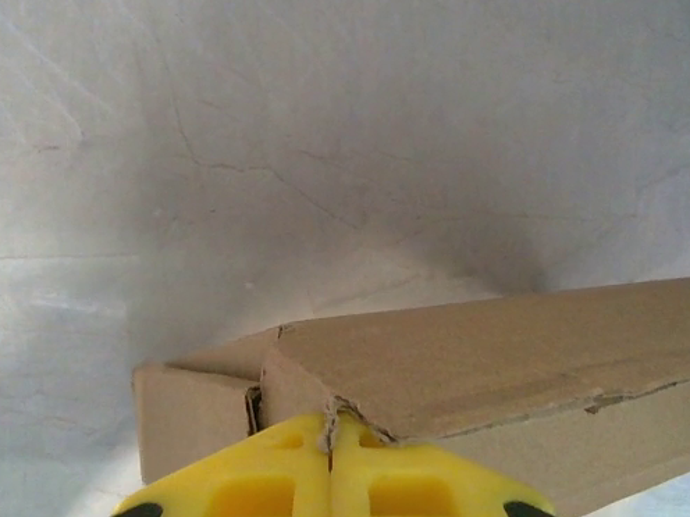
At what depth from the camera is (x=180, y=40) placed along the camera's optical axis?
0.221 meters

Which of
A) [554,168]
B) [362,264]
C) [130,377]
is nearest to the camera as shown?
[130,377]

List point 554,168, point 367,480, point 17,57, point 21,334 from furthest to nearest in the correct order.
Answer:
1. point 554,168
2. point 21,334
3. point 17,57
4. point 367,480

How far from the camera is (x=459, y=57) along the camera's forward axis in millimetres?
276

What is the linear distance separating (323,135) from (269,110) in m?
0.030

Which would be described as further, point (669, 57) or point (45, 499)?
point (669, 57)

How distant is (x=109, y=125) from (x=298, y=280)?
0.393 feet

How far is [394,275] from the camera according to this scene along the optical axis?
1.031ft

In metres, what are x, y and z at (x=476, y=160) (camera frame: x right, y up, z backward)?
(0.073, 0.055, -0.306)

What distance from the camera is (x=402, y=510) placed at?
0.073 meters

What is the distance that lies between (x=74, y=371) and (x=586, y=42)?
0.321 m

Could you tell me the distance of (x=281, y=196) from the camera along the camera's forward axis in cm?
26.7

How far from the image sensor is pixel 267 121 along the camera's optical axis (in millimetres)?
249

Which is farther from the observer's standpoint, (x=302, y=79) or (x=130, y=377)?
(x=130, y=377)

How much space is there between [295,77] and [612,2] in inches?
7.46

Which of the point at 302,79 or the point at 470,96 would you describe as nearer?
the point at 302,79

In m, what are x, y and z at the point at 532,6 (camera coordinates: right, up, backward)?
(0.097, 0.132, -0.281)

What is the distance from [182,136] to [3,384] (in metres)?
0.142

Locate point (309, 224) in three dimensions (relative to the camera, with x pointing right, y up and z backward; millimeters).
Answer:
(-18, 18, -279)

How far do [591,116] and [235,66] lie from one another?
0.216m

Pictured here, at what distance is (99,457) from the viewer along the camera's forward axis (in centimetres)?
28.4

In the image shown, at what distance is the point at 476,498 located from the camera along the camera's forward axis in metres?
0.065

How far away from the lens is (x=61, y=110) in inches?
8.39
